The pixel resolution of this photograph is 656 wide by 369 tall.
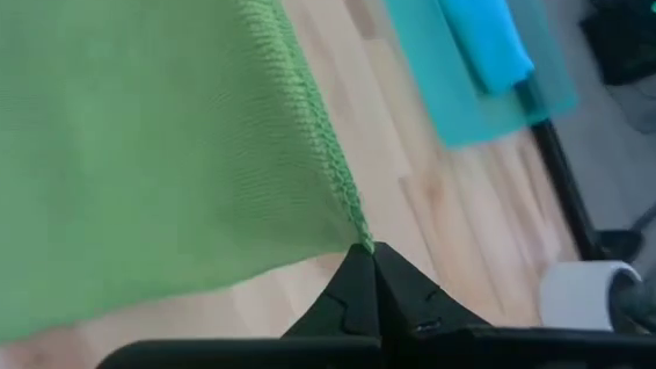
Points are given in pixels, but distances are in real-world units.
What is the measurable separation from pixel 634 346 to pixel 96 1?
0.32 metres

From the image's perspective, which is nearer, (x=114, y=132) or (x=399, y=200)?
(x=114, y=132)

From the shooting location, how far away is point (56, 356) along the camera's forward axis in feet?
0.76

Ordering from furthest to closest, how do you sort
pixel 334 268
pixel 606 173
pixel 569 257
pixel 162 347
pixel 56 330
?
pixel 606 173
pixel 569 257
pixel 334 268
pixel 56 330
pixel 162 347

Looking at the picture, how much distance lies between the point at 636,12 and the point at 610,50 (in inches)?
8.51

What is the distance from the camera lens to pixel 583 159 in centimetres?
198.3

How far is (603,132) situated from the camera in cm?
213.2

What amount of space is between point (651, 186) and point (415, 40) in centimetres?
264.0

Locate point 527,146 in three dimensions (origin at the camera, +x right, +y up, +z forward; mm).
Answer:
(266, 50, 500)

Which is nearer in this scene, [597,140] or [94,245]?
[94,245]

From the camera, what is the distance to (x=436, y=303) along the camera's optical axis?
0.07m

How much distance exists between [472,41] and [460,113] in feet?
0.35

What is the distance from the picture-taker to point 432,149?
16.43 inches

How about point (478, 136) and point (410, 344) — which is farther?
point (478, 136)

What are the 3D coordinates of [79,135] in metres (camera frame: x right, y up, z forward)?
(-0.165, 0.033, 0.249)

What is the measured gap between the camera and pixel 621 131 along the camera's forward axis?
2231 millimetres

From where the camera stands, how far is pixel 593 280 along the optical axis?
0.41m

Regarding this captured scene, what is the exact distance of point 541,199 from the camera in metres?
0.49

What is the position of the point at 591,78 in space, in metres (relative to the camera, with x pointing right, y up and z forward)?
(1.541, 0.619, 2.195)

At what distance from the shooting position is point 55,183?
0.24m

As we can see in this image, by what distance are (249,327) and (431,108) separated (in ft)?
0.97

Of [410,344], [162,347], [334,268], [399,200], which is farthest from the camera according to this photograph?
[399,200]

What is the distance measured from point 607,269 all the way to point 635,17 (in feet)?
8.06
